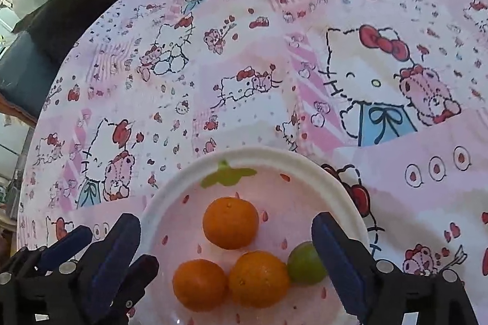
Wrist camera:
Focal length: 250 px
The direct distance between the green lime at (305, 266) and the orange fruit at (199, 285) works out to 3 inches.
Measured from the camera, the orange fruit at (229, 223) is 7 inches away.
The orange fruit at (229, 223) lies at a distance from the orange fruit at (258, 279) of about 2 inches.
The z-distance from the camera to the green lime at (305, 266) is 6 inches.
